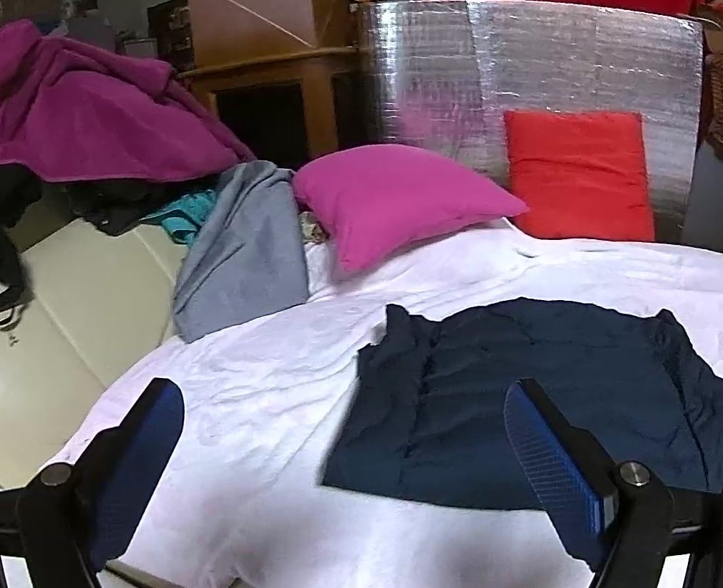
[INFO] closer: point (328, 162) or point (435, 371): Point (435, 371).
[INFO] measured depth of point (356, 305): 79.8 cm.
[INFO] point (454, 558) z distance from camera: 36.5 cm.
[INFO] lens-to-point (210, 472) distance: 48.0 cm.
